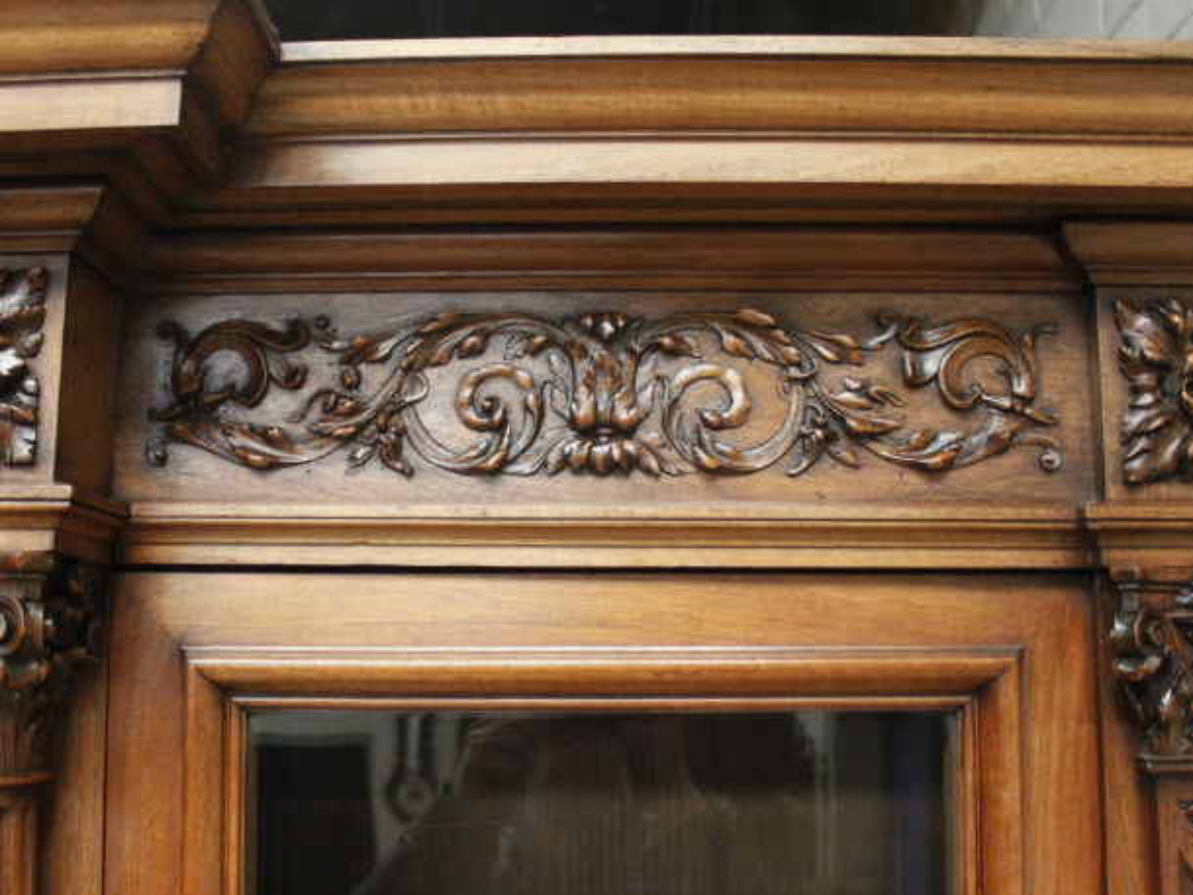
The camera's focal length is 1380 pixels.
### Can you tell how far the glass pane is from the camera, in m?
around 0.70 meters

